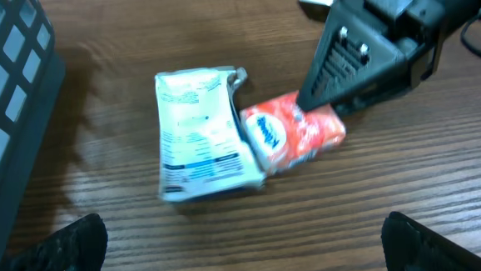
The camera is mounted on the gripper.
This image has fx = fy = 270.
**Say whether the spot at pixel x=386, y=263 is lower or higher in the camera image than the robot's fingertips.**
lower

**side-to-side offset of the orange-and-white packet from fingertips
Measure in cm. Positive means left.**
-3.6

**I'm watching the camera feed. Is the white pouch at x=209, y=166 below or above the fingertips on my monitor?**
above

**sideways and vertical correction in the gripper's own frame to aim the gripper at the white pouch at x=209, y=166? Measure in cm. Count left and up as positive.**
[2.7, -4.0]

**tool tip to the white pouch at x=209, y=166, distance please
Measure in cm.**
11.2

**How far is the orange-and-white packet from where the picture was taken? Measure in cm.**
21.5

